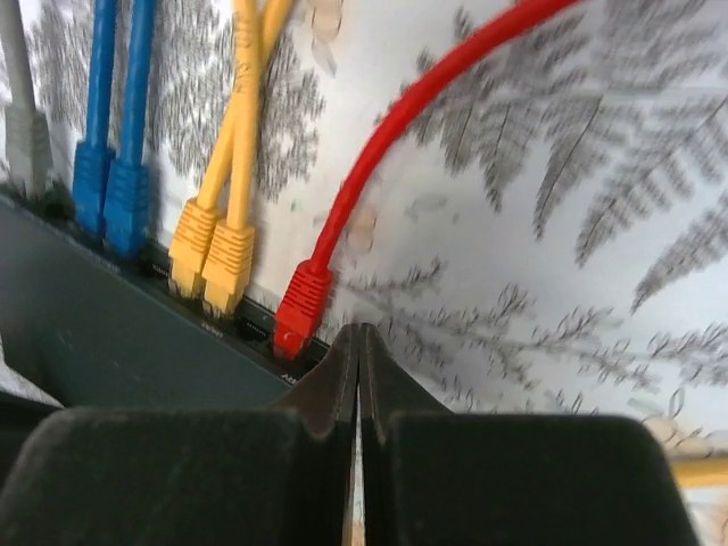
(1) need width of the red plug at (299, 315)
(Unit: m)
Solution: 0.015 meters
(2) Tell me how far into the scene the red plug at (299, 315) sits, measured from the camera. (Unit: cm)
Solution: 14.3 centimeters
